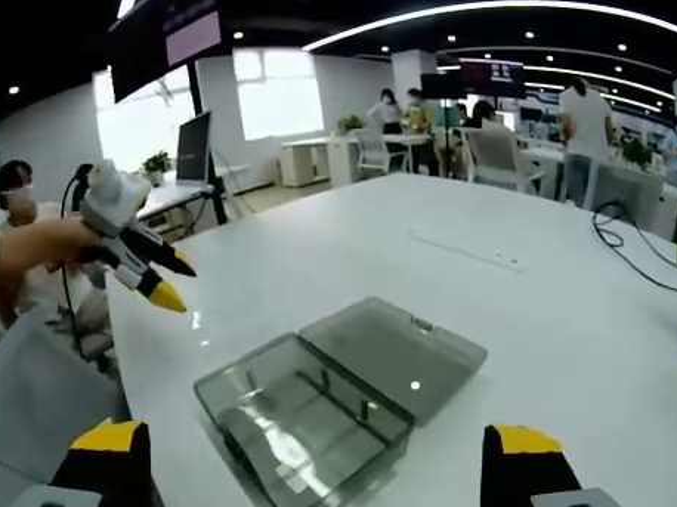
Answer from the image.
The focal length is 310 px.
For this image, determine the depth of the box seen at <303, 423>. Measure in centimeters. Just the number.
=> 24.6
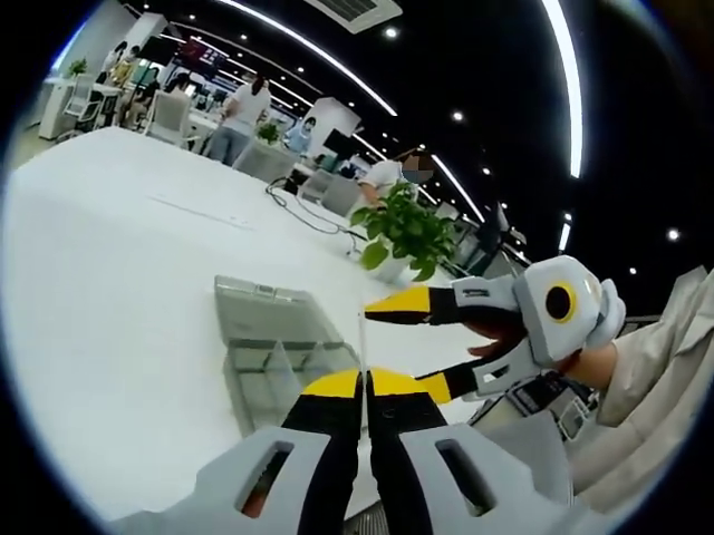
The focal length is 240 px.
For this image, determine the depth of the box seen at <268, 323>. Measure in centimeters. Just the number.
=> 26.6
